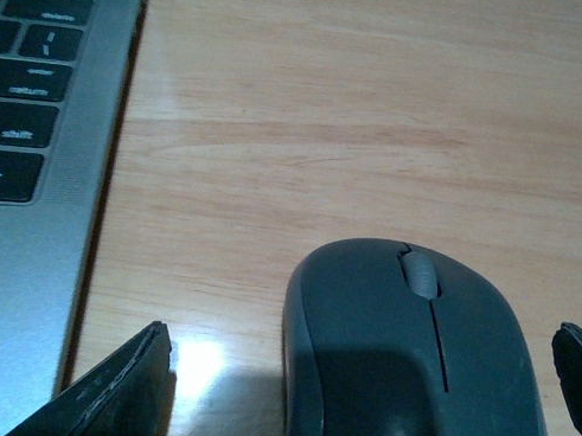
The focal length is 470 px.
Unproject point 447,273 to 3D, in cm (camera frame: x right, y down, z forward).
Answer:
(3.9, 1.4, 11.6)

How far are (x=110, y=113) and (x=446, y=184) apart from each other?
117 millimetres

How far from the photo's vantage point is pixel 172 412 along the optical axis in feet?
0.38

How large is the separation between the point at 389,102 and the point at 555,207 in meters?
0.08

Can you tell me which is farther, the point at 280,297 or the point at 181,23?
the point at 181,23

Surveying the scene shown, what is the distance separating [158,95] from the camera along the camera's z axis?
0.581 ft

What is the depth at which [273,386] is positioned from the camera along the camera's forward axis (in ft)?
0.40

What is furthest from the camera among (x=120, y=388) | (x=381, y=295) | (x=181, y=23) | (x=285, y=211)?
(x=181, y=23)

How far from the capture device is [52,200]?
128 mm

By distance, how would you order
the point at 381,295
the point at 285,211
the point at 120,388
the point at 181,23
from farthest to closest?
the point at 181,23 → the point at 285,211 → the point at 381,295 → the point at 120,388

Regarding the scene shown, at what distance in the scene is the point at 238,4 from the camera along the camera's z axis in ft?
0.72

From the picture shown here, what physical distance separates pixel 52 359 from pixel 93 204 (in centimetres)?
4.3

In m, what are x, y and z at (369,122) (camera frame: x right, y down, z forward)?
(0.031, -0.038, 0.186)

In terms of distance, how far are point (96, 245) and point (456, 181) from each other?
125mm

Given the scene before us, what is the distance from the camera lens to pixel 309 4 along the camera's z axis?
9.05 inches

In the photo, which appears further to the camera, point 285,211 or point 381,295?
point 285,211

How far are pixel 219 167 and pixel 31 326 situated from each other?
7.5 centimetres

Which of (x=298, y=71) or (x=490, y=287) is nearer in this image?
(x=490, y=287)

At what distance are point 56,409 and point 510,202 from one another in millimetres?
158

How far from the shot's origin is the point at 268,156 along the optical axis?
0.17m

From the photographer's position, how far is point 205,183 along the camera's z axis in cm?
15.6

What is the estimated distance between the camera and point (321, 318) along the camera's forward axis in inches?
4.04

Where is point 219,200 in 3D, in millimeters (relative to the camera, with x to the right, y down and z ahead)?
(-22, -5, 152)
